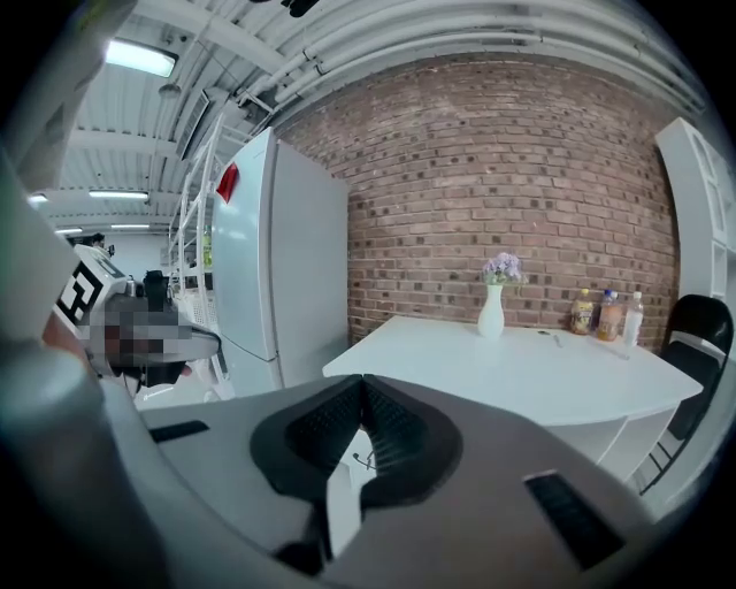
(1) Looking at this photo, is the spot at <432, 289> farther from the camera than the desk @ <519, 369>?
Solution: Yep.
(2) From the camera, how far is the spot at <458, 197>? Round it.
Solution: Roughly 28 inches.
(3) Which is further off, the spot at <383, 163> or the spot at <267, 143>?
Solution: The spot at <383, 163>.
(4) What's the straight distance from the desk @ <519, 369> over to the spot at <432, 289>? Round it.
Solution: Roughly 21 inches.
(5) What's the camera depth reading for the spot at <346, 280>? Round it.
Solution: Roughly 39 inches.
